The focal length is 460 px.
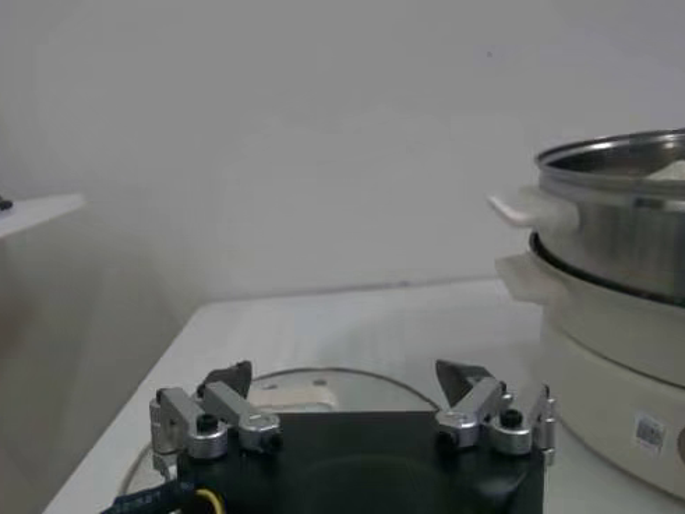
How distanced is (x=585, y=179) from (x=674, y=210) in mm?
57

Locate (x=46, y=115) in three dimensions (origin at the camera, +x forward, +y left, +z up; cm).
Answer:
(66.6, 44.6, 21.3)

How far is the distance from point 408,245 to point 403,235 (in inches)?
0.67

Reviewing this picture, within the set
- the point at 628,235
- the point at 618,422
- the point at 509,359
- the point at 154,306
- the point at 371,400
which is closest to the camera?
the point at 628,235

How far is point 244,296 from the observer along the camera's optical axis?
74.9 cm

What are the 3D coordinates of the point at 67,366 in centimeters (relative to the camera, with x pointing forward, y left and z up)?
(80.3, 50.0, -19.9)

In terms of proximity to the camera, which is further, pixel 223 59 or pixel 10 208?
pixel 223 59

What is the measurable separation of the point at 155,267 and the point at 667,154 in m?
0.694

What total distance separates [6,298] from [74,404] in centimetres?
23.0

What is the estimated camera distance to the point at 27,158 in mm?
687

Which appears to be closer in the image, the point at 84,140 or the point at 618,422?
the point at 618,422

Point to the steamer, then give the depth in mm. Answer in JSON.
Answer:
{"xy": [652, 224], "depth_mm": 270}

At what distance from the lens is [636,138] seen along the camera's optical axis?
0.462 meters

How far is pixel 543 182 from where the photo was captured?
359 mm

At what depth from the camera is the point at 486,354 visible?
0.519m

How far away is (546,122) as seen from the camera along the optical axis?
0.653 m

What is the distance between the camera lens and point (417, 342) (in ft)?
1.826

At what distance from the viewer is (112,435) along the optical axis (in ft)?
1.454
